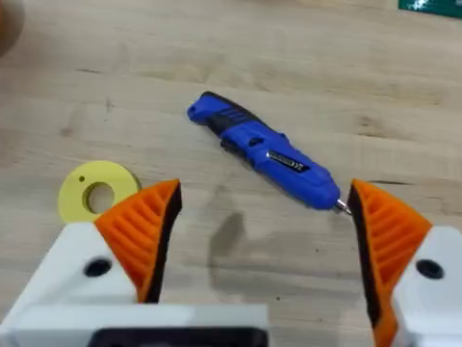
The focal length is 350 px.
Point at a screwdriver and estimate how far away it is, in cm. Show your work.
Position in the image: (265, 152)
Edges: (258, 172), (284, 135)
Apparent size = sqrt((284 - 258)^2 + (172 - 135)^2) = 45 px
Actual size: about 5.4 cm
Depth = focal length * actual size / apparent size = 350 * 5.4 / 45 = 42.0 cm
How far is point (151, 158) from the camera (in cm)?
43.6
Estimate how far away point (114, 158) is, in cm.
43.3
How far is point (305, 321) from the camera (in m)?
0.41
